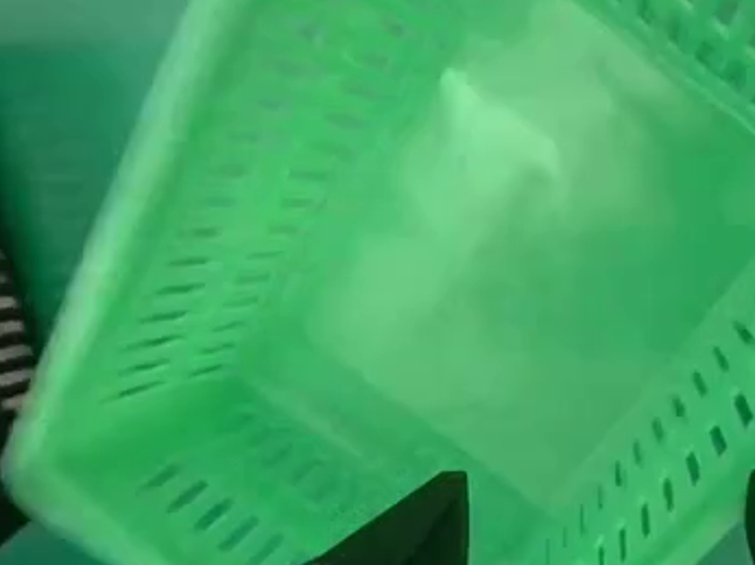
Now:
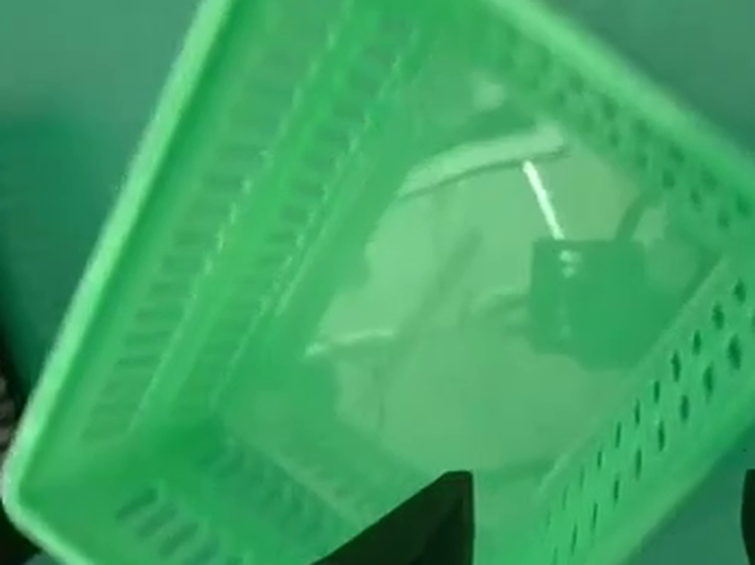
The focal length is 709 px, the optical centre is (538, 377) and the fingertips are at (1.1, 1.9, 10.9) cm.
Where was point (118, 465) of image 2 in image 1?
[139, 430]
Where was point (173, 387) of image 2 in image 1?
[195, 346]
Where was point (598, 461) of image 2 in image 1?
[658, 433]
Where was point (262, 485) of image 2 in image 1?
[295, 454]
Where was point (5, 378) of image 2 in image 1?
[20, 314]
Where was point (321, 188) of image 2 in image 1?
[357, 118]
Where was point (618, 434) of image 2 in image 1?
[677, 403]
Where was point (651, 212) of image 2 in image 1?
[724, 140]
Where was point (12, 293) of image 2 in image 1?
[30, 224]
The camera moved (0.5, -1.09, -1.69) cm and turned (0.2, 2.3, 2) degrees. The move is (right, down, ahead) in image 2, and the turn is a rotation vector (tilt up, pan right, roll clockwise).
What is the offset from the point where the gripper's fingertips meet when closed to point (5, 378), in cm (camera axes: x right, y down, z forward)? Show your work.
In image 1: (20, 314)
Lens distortion: small
Without the rotation = (20, 314) rotated by (-0.2, -2.3, -2) degrees = (-27, 334)
Disparity in y = 334 - 378 = -44 px
Pixels from centre = 334 - 377 = -43 px
Depth = (focal length * move down - pixels from centre * move ahead) / disparity = (709 * (-1.09) - (-43) * (-1.69)) / (-44) = (-772.81 - 72.67) / (-44) = -845.48 / (-44) = 19.2 cm
Right of the camera ~ -14.6 cm
Down from the camera ~ 0.0 cm
Offset = (right, down, depth) - fingertips = (-14.6, 0.0, 19.2) - (1.1, 1.9, 10.9) = (-15.7, -1.9, 8.3) cm
If I closed now, would that point be between the fingertips? no
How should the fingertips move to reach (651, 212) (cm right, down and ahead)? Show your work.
In image 1: (724, 140)
Lens distortion: small
Without the rotation = (724, 140) rotated by (-0.2, -2.3, -2) degrees = (685, 139)
Disparity in y = 139 - 212 = -73 px
Pixels from centre = 139 - 377 = -238 px
Depth = (focal length * move down - pixels from centre * move ahead) / disparity = (709 * (-1.09) - (-238) * (-1.69)) / (-73) = (-772.81 - 402.22) / (-73) = -1175.03 / (-73) = 16.1 cm
Right of the camera = (x - centre x) * depth / focal length = (651 - 538) * 16.1 / 709 = 2.6 cm
Down from the camera = (y - centre y) * depth / focal length = (212 - 377) * 16.1 / 709 = -3.7 cm
Offset = (right, down, depth) - fingertips = (2.6, -3.7, 16.1) - (1.1, 1.9, 10.9) = (1.5, -5.6, 5.2) cm
If I closed now, would that point be between the fingertips? no
